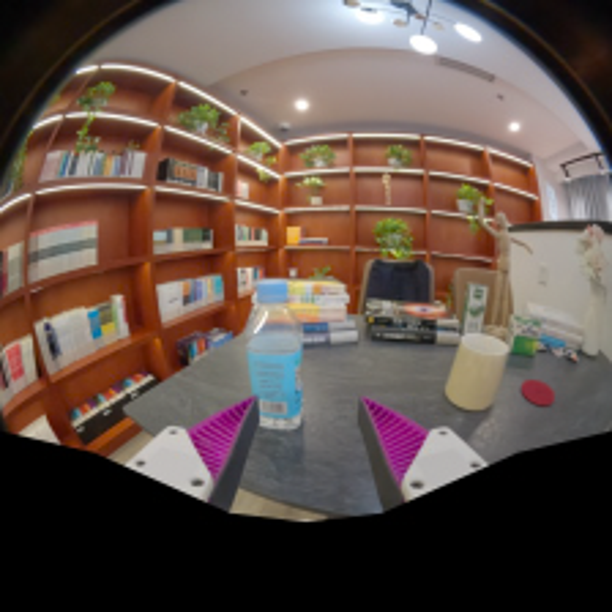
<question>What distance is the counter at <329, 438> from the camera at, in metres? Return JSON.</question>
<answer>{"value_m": 0.235}</answer>
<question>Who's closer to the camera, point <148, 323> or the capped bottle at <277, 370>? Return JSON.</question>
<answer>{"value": "capped bottle at <277, 370>"}</answer>
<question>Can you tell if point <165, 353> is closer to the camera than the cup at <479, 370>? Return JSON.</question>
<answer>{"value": false}</answer>
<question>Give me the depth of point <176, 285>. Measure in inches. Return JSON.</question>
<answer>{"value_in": 57.5}</answer>
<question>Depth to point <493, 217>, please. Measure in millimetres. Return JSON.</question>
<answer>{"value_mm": 1751}</answer>
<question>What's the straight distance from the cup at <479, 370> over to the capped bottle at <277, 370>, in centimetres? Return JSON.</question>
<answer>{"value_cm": 24.1}</answer>
